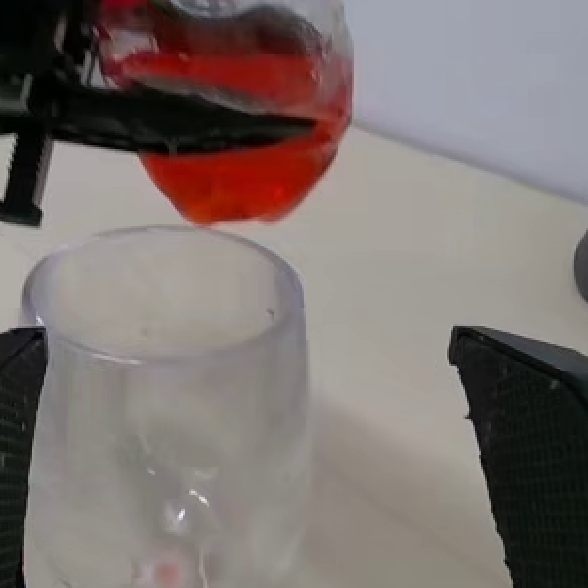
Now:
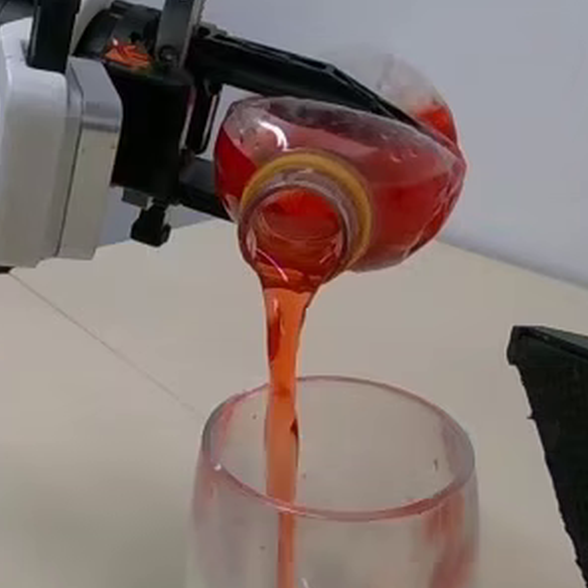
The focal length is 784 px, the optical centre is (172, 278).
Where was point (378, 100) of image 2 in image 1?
moved
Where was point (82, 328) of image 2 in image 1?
out of view
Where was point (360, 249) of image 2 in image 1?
moved
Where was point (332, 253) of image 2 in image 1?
moved
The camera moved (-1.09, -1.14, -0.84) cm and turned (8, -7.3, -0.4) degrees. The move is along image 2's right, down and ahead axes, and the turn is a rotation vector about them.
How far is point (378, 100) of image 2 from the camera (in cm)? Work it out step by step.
Same point in image 1: it moved, so can't triangulate
Depth ≈ 21.9 cm
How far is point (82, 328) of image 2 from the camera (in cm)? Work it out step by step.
Same point in image 1: out of view, so can't triangulate
Depth ≈ 61.3 cm
